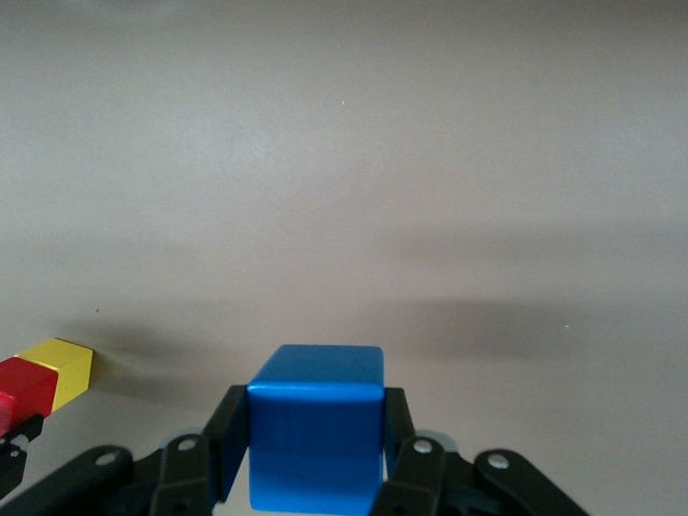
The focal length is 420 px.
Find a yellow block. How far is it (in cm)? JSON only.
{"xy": [70, 359], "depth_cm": 41.9}
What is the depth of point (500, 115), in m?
0.360
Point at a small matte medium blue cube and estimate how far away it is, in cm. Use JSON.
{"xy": [316, 397], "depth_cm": 13.9}
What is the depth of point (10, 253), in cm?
43.4
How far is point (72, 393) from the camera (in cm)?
42.4
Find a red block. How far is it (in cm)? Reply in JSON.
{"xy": [27, 382], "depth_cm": 37.0}
